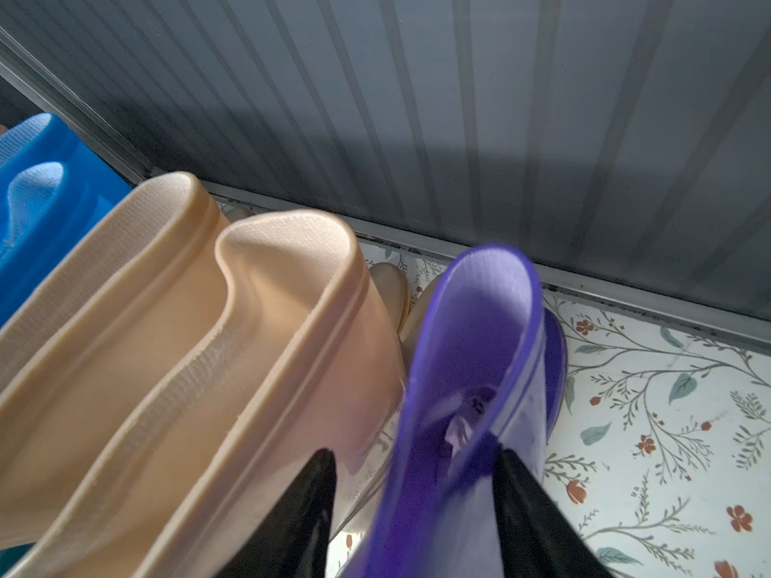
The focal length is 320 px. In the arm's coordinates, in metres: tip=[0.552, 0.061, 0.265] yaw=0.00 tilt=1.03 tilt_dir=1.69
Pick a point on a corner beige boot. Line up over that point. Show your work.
Corner beige boot: at (41, 434)
Spot straight below the gripper: (419, 468)
Offset right in the picture ≈ -0.150 m
Offset up in the picture ≈ 0.012 m
Picture right, in the arm's axes = (cos(yaw), sin(yaw)) = (cos(0.00), sin(0.00)) = (1.000, 0.000)
Picture up, in the arm's axes = (-sin(yaw), cos(yaw)) = (0.000, 1.000)
Move = offset right * picture right + offset up * picture up = -0.150 * (1.000, 0.000) + 0.012 * (0.000, 1.000) = (-0.150, 0.012) m
Goal = tip + move = (0.552, 0.061) + (-0.150, 0.012) = (0.402, 0.073) m
Length of the move = sqrt((-0.150)^2 + 0.012^2) = 0.150 m
Lined up already (within 0.02 m)? 0.150 >= 0.02, so no
